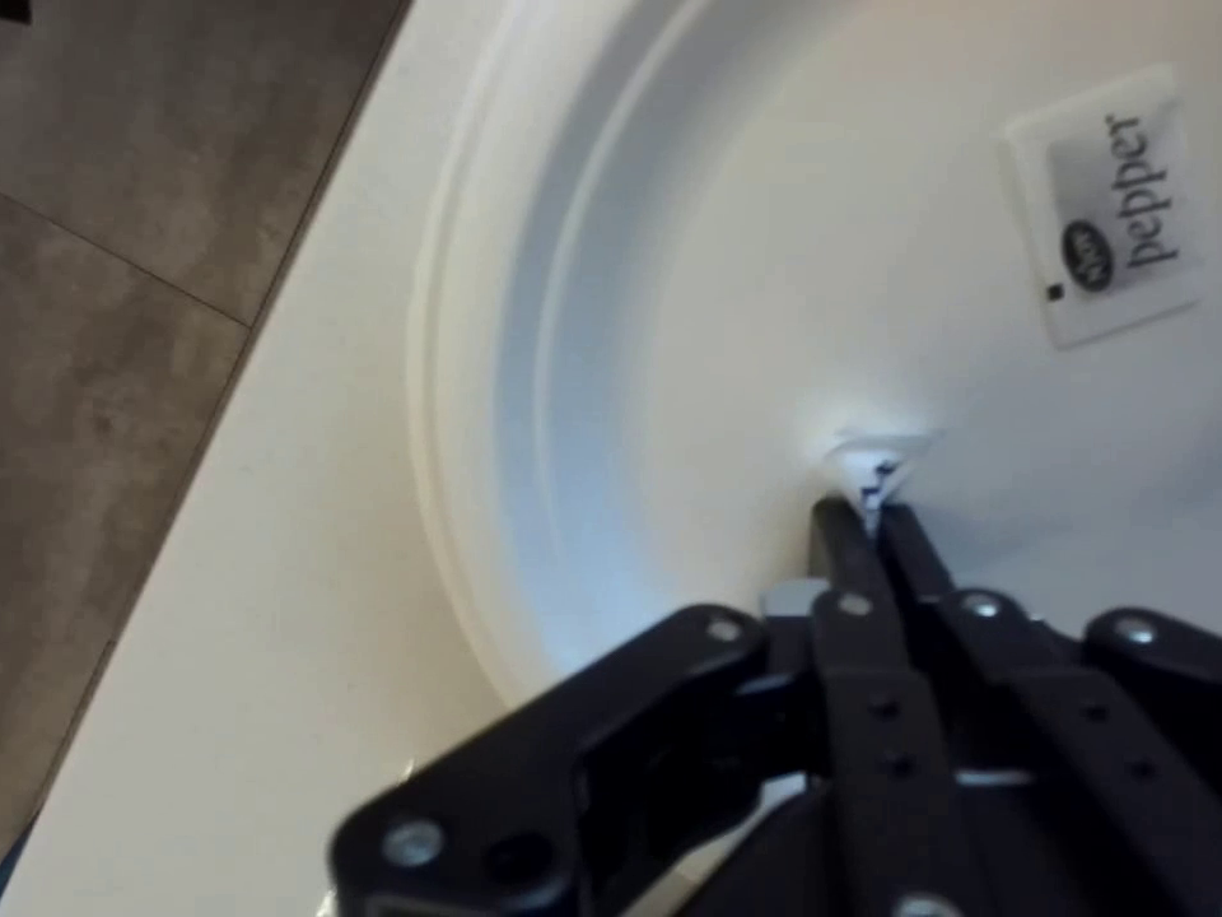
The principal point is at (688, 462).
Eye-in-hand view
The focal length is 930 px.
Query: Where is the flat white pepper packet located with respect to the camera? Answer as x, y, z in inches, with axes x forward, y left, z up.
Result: (5.9, -2.8, 1.6)
